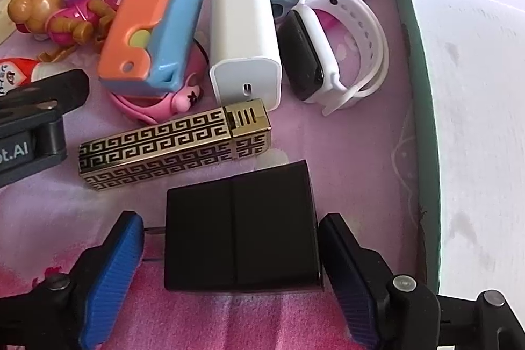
Sliding the white watch over to the gold patterned box at column 228, row 132 would move it in the image in this vertical direction: down.
If the robot picked up the gold patterned box at column 228, row 132, it would carry it to the white watch by moving it to the right in the frame.
